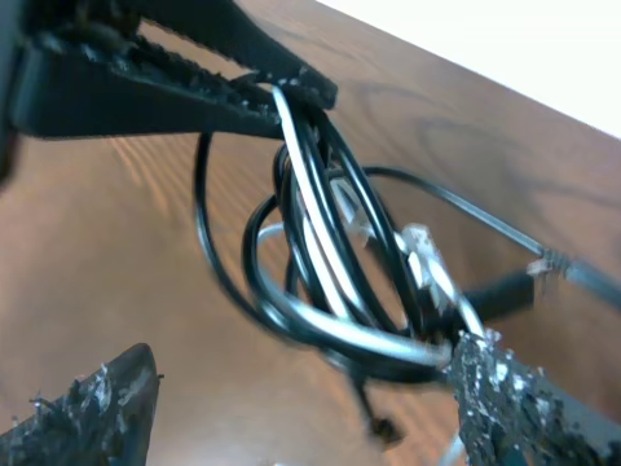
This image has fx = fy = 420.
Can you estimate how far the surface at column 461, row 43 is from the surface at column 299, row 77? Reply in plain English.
The 3D distance between the surface at column 299, row 77 and the surface at column 461, row 43 comes to 410 mm.
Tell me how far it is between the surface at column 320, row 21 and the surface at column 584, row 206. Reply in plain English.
The surface at column 584, row 206 lies at a distance from the surface at column 320, row 21 of about 392 mm.
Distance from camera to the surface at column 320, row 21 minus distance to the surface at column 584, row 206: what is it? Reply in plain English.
The extra depth of the surface at column 320, row 21 over the surface at column 584, row 206 is 200 mm.
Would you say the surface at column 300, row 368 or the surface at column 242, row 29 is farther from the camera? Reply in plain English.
Ranking the surface at column 300, row 368 and the surface at column 242, row 29 by depth, the farther comes out as the surface at column 300, row 368.
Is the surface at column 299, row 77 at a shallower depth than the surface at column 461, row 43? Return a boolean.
True
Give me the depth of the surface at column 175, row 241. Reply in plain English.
From where the picture was taken, the surface at column 175, row 241 is about 384 mm away.
